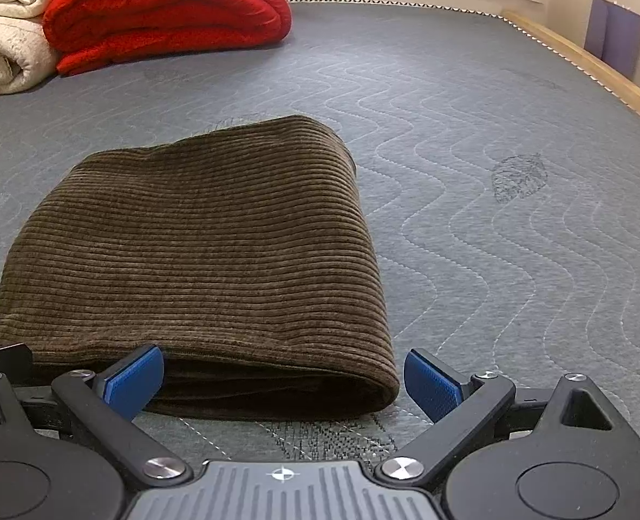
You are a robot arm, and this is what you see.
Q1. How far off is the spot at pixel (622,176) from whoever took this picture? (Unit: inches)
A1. 22.8 inches.

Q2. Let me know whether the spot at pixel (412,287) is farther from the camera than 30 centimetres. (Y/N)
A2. Y

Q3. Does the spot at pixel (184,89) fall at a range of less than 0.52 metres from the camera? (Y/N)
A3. N

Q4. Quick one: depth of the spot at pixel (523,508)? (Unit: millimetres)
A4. Maybe 48 millimetres.

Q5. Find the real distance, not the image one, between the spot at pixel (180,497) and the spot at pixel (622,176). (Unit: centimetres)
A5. Looks like 80.0 centimetres.

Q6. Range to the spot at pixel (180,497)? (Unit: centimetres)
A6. That's 5.1 centimetres.

